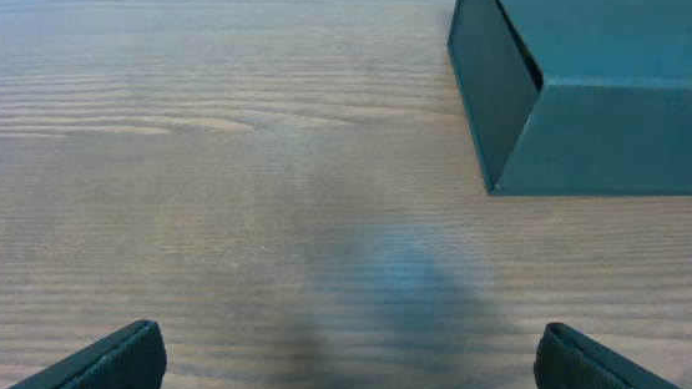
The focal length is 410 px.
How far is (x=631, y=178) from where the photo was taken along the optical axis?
0.827 feet

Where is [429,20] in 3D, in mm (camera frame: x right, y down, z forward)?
(83, -173, 405)

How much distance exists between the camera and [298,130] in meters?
0.305

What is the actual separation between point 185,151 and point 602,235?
28.3cm

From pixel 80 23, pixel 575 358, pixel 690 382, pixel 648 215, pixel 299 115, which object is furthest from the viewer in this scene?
pixel 80 23

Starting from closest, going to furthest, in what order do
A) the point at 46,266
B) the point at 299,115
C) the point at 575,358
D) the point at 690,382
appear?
the point at 575,358 < the point at 690,382 < the point at 46,266 < the point at 299,115

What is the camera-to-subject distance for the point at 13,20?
1.328 feet

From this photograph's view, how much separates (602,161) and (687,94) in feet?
0.171

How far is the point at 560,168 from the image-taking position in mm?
242

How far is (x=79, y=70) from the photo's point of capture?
13.88 inches

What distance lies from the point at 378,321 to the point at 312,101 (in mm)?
186

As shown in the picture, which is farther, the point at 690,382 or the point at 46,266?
the point at 46,266

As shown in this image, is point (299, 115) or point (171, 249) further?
point (299, 115)

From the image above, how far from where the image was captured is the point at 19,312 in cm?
21.7

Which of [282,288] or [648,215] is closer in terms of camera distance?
[282,288]

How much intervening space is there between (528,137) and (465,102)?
0.105 meters

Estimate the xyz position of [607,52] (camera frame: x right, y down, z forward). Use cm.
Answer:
(13.5, -7.3, 20.8)

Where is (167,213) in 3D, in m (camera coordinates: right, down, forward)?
(-0.114, 0.012, 0.257)

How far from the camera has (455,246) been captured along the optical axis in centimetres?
24.2

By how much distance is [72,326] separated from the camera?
0.695 feet

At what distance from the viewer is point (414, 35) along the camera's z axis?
0.388 m

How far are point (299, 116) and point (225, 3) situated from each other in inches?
8.01

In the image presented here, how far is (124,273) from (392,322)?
15.5 cm
